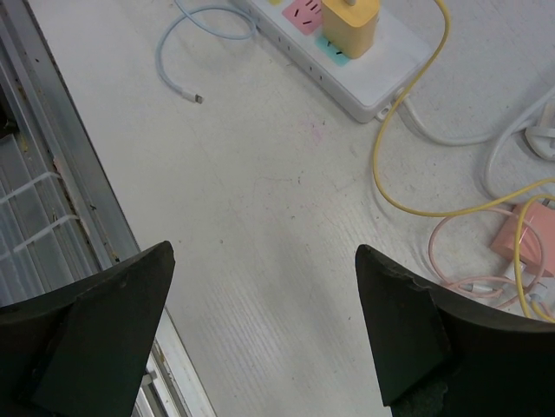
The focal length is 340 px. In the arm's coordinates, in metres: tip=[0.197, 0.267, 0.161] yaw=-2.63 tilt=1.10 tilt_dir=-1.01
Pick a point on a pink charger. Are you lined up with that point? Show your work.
Pink charger: pixel (540, 216)
Going straight down, the gripper lands at: (287, 268)
Gap right in the picture: about 0.189 m
Gap up in the picture: about 0.037 m
Picture right, in the arm's axes = (cos(yaw), sin(yaw)) = (cos(-2.63), sin(-2.63)) = (-0.872, -0.490)
Picture up, in the arm's axes = (-sin(yaw), cos(yaw)) = (0.490, -0.872)
Move = gap right * picture right + gap up * picture up = 0.189 * (-0.872, -0.490) + 0.037 * (0.490, -0.872) = (-0.147, -0.125) m
New position = tip + move = (0.197, 0.267) + (-0.147, -0.125) = (0.050, 0.142) m
Length of the move = sqrt((-0.147)^2 + (-0.125)^2) = 0.193 m
Lined up (within 0.02 m)? 0.193 >= 0.02, so no
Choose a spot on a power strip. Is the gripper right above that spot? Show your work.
Power strip: pixel (365, 82)
Going straight down, the gripper lands at: (287, 268)
Gap right in the picture: about 0.066 m
Gap up in the picture: about 0.149 m
Picture right, in the arm's axes = (cos(yaw), sin(yaw)) = (cos(-2.63), sin(-2.63)) = (-0.872, -0.490)
Picture up, in the arm's axes = (-sin(yaw), cos(yaw)) = (0.490, -0.872)
Move = gap right * picture right + gap up * picture up = 0.066 * (-0.872, -0.490) + 0.149 * (0.490, -0.872) = (0.015, -0.162) m
New position = tip + move = (0.197, 0.267) + (0.015, -0.162) = (0.212, 0.105) m
Length of the move = sqrt(0.015^2 + (-0.162)^2) = 0.163 m
Lined up (within 0.02 m)? 0.163 >= 0.02, so no
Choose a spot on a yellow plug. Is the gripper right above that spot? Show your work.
Yellow plug: pixel (349, 19)
Going straight down, the gripper lands at: (287, 268)
Gap right in the picture: about 0.050 m
Gap up in the picture: about 0.174 m
Picture right, in the arm's axes = (cos(yaw), sin(yaw)) = (cos(-2.63), sin(-2.63)) = (-0.872, -0.490)
Picture up, in the arm's axes = (-sin(yaw), cos(yaw)) = (0.490, -0.872)
Move = gap right * picture right + gap up * picture up = 0.050 * (-0.872, -0.490) + 0.174 * (0.490, -0.872) = (0.042, -0.176) m
New position = tip + move = (0.197, 0.267) + (0.042, -0.176) = (0.239, 0.091) m
Length of the move = sqrt(0.042^2 + (-0.176)^2) = 0.181 m
Lined up (within 0.02 m)? 0.181 >= 0.02, so no
